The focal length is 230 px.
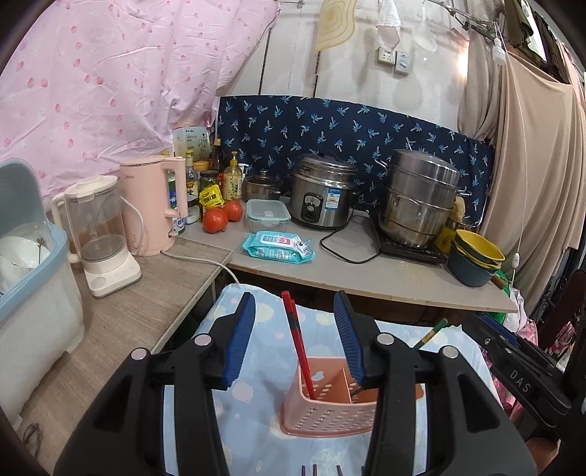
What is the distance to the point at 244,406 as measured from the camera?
270mm

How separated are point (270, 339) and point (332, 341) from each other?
12.7cm

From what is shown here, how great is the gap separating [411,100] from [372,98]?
0.216 m

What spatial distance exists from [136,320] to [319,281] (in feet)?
1.453

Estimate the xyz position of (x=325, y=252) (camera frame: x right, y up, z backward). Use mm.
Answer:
(101, -47, -717)

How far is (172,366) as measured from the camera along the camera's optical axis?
0.211 feet

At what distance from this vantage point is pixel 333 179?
77.5 centimetres

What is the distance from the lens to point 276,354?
1.234 ft

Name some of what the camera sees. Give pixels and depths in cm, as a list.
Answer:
- red chopsticks [299,344]: 21.6 cm
- pink basket [329,413]: 19.4 cm

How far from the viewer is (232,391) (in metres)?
0.290

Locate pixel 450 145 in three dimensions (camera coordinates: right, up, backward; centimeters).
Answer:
(77.3, 45.3, -84.5)

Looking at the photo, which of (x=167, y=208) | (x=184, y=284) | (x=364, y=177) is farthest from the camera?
(x=364, y=177)

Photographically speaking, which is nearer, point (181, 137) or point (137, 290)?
point (137, 290)

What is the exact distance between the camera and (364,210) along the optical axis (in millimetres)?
1132

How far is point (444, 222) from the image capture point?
0.701m

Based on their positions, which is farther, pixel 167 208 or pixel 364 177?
pixel 364 177

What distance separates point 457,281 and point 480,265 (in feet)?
0.379

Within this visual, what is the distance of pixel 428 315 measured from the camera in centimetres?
72.1
